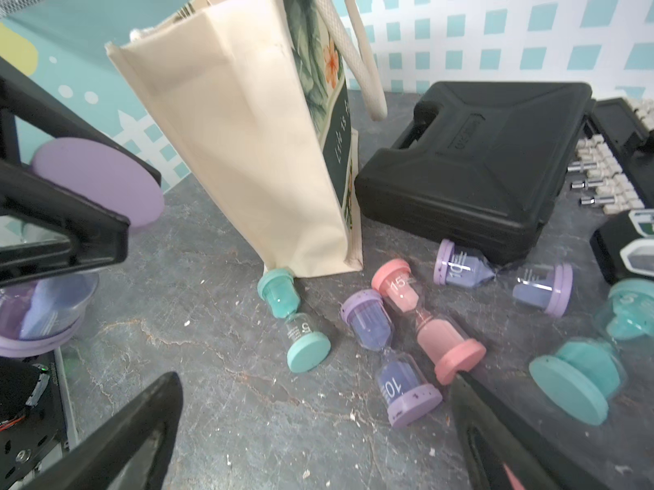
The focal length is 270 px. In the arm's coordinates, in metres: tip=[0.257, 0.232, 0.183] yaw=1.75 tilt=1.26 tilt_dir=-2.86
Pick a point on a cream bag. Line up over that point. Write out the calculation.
Cream bag: at (249, 148)
Spot straight below the gripper: (384, 470)
Error right in the image ≈ -0.065 m
Error up in the image ≈ 0.191 m
Image right, in the arm's axes = (cos(yaw), sin(yaw)) = (cos(1.75), sin(1.75)) = (-0.178, 0.984)
Image up, in the arm's axes = (-sin(yaw), cos(yaw)) = (-0.984, -0.178)
Move = error right × image right + error up × image up = -0.065 × (-0.178, 0.984) + 0.191 × (-0.984, -0.178) = (-0.176, -0.098) m
Goal = tip + move = (0.257, 0.232) + (-0.176, -0.098) = (0.081, 0.134) m
Length of the move = √((-0.176)² + (-0.098)²) = 0.201 m
Lined up before moving (within 0.02 m)? 0.201 ≥ 0.02, so no
